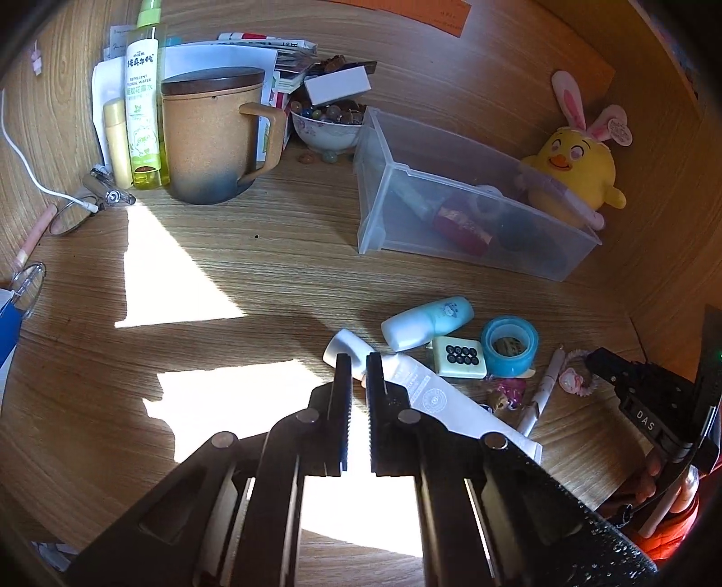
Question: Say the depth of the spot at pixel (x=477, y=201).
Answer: 18.3 centimetres.

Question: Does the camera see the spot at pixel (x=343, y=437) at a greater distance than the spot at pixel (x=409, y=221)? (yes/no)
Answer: No.

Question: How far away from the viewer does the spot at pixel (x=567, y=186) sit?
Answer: 29.4 centimetres.

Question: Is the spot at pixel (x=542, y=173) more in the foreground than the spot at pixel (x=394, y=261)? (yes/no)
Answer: No.

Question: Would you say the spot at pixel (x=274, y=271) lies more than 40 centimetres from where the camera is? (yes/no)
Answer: No.

